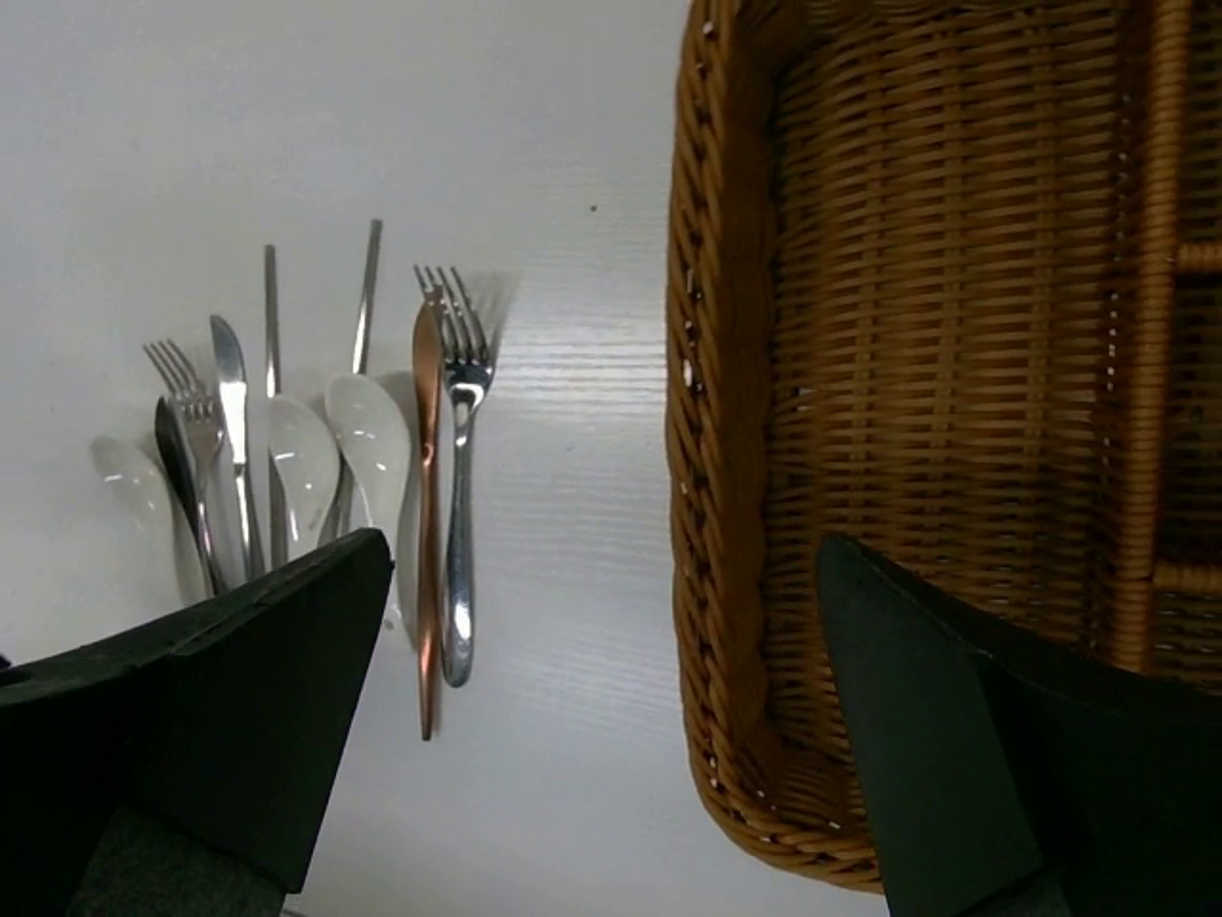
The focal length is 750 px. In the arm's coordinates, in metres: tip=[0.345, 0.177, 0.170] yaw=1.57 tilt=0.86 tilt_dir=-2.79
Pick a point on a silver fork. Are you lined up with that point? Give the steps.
Silver fork: pixel (468, 367)
Going straight down, the gripper lands at: (727, 491)
Gap right in the picture ≈ -0.129 m
Gap up in the picture ≈ 0.042 m
Picture right, in the arm's axes = (cos(yaw), sin(yaw)) = (cos(1.57), sin(1.57)) = (0.001, 1.000)
Picture up, in the arm's axes = (-sin(yaw), cos(yaw)) = (-1.000, 0.001)
Move = gap right · picture right + gap up · picture up = -0.129 · (0.001, 1.000) + 0.042 · (-1.000, 0.001) = (-0.042, -0.129) m
Goal = tip + move = (0.345, 0.177) + (-0.042, -0.129) = (0.303, 0.048) m
Length of the move = √((-0.042)² + (-0.129)²) = 0.136 m
Lined up (within 0.02 m)? 0.136 ≥ 0.02, so no
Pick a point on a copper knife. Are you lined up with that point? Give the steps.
Copper knife: pixel (426, 339)
Going straight down, the gripper lands at: (727, 491)
Gap right in the picture ≈ -0.151 m
Gap up in the picture ≈ 0.055 m
Picture right, in the arm's axes = (cos(yaw), sin(yaw)) = (cos(1.57), sin(1.57)) = (0.001, 1.000)
Picture up, in the arm's axes = (-sin(yaw), cos(yaw)) = (-1.000, 0.001)
Move = gap right · picture right + gap up · picture up = -0.151 · (0.001, 1.000) + 0.055 · (-1.000, 0.001) = (-0.055, -0.151) m
Goal = tip + move = (0.345, 0.177) + (-0.055, -0.151) = (0.290, 0.026) m
Length of the move = √((-0.055)² + (-0.151)²) = 0.161 m
Lined up (within 0.02 m)? 0.161 ≥ 0.02, so no
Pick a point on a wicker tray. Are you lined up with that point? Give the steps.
Wicker tray: pixel (944, 297)
Going straight down, the gripper lands at: (727, 491)
Gap right in the picture ≈ 0.062 m
Gap up in the picture ≈ 0.064 m
Picture right, in the arm's axes = (cos(yaw), sin(yaw)) = (cos(1.57), sin(1.57)) = (0.001, 1.000)
Picture up, in the arm's axes = (-sin(yaw), cos(yaw)) = (-1.000, 0.001)
Move = gap right · picture right + gap up · picture up = 0.062 · (0.001, 1.000) + 0.064 · (-1.000, 0.001) = (-0.064, 0.062) m
Goal = tip + move = (0.345, 0.177) + (-0.064, 0.062) = (0.281, 0.239) m
Length of the move = √((-0.064)² + 0.062²) = 0.089 m
Lined up (within 0.02 m)? 0.089 ≥ 0.02, so no
